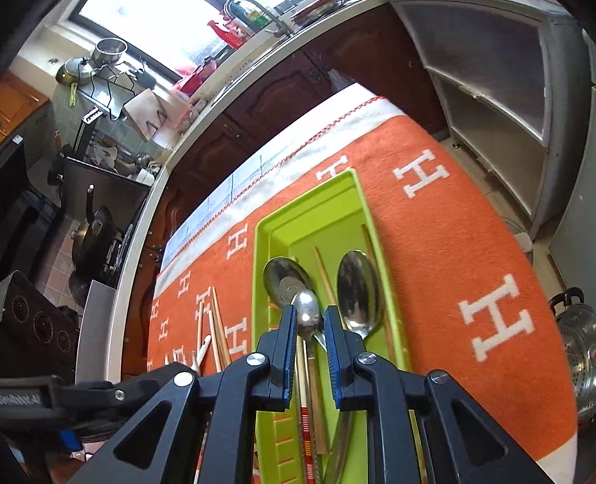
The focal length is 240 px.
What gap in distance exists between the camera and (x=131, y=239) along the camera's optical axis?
0.65m

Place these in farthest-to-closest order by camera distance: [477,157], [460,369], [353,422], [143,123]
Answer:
[143,123]
[477,157]
[353,422]
[460,369]

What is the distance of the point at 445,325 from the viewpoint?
132 mm

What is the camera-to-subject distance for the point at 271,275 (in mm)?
210

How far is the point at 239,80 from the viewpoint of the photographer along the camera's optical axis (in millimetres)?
703

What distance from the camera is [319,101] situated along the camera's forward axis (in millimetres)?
772

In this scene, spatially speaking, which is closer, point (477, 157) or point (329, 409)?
point (329, 409)

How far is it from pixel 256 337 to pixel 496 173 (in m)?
0.90

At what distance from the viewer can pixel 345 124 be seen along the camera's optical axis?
0.32 m

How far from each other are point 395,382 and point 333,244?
6.70 inches

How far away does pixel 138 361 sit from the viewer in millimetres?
468

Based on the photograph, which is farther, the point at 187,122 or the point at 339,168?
the point at 187,122

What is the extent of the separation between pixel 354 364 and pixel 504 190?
3.090ft

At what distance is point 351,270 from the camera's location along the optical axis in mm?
170

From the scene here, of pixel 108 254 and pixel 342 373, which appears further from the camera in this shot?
pixel 108 254

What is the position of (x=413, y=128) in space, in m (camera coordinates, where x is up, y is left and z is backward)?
(0.134, -0.132, -0.229)

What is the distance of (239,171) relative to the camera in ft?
1.59

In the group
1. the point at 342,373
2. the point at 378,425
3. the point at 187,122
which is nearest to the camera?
the point at 378,425

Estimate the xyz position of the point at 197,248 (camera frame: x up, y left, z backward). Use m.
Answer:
(-0.011, 0.203, -0.450)

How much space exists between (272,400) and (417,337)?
0.12 metres

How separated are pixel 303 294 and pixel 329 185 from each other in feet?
0.33

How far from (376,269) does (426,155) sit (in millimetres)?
136

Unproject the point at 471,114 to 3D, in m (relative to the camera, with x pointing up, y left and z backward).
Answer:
(0.449, -0.581, -0.563)
